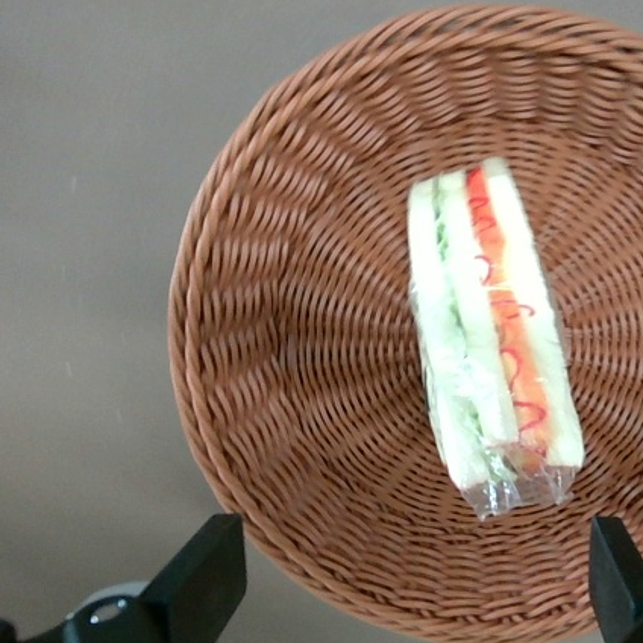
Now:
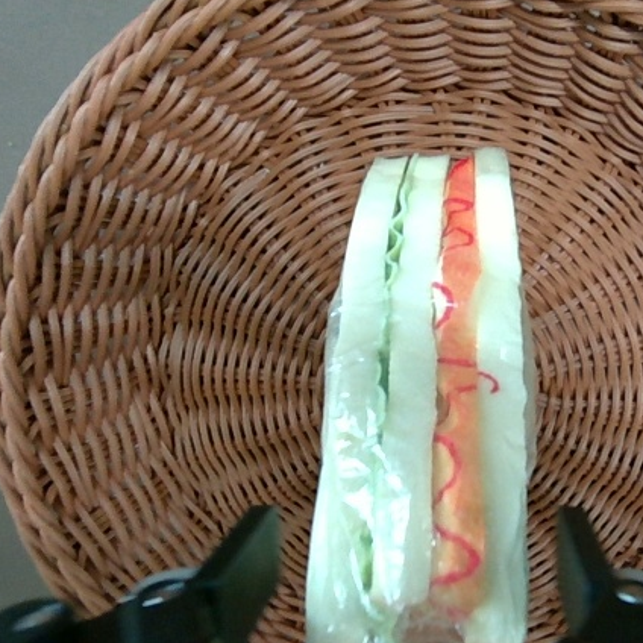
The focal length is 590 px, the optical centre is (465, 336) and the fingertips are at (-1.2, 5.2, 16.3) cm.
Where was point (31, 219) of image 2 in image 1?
[194, 275]
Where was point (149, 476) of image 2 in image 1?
[292, 451]
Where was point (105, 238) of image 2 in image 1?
[236, 281]
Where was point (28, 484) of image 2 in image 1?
[220, 461]
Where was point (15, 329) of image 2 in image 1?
[195, 353]
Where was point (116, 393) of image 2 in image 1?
[258, 393]
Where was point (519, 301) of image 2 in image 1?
[536, 255]
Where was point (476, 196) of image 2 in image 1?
[489, 193]
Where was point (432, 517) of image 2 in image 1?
[511, 395]
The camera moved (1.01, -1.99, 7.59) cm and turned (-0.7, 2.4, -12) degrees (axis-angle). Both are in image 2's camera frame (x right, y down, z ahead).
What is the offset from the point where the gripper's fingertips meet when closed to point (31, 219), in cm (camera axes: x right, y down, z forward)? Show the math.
In image 1: (194, 275)
Lens distortion: small
Without the rotation = (194, 275) rotated by (0.7, -2.4, 12) degrees = (183, 208)
Shift in x = 183 − 31 = 152 px
Pixels from centre = 183 − 465 = -282 px
Depth = (focal length × move right − pixels from centre × move ahead) ÷ shift = (590 × 1.01 − (-282) × 7.59) ÷ 152 = (595.9 − (-2140.38)) ÷ 152 = 2736.28 ÷ 152 = 18.0 cm
Right of the camera ≈ -13.4 cm
Down from the camera ≈ -3.6 cm
Offset = (right, down, depth) − fingertips = (-13.4, -3.6, 18.0) − (-1.2, 5.2, 16.3) = (-12.2, -8.8, 1.7) cm
Between the fingers? no
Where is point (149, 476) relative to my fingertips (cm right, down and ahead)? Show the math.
In image 1: (292, 451)
Lens distortion: small
Without the rotation = (292, 451) rotated by (0.7, -2.4, 12) degrees = (246, 404)
Shift in x = 246 − 149 = 97 px
Pixels from centre = 246 − 465 = -219 px
Depth = (focal length × move right − pixels from centre × move ahead) ÷ shift = (590 × 1.01 − (-219) × 7.59) ÷ 97 = (595.9 − (-1662.21)) ÷ 97 = 2258.11 ÷ 97 = 23.3 cm
Right of the camera = (x − centre x) × depth ÷ focal length = (149 − 465) × 23.3 ÷ 590 = -12.5 cm
Down from the camera = (y − centre y) × depth ÷ focal length = (476 − 336) × 23.3 ÷ 590 = 5.5 cm
Offset = (right, down, depth) − fingertips = (-12.5, 5.5, 23.3) − (-1.2, 5.2, 16.3) = (-11.3, 0.3, 7.0) cm
Between the fingers? no
